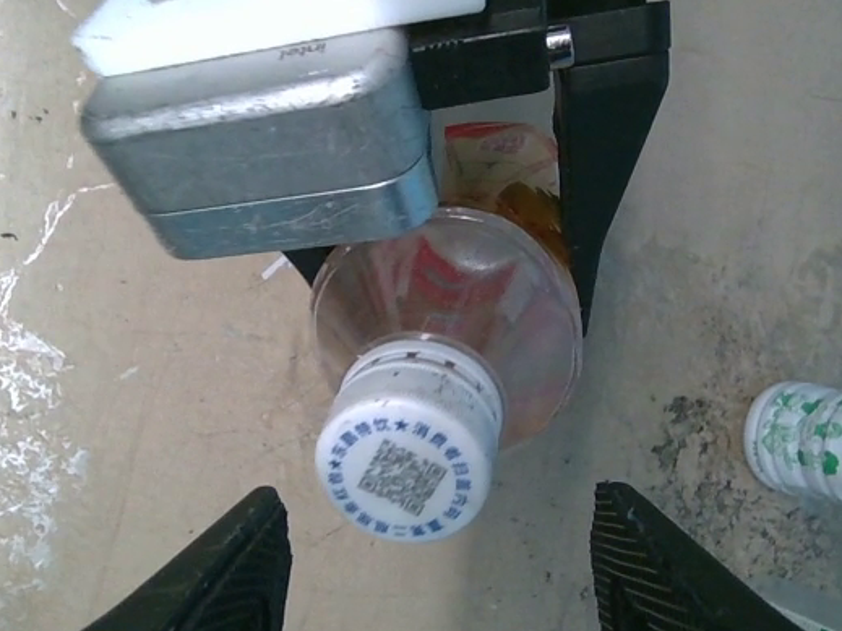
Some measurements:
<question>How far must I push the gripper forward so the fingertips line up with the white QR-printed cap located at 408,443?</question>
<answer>0.009 metres</answer>
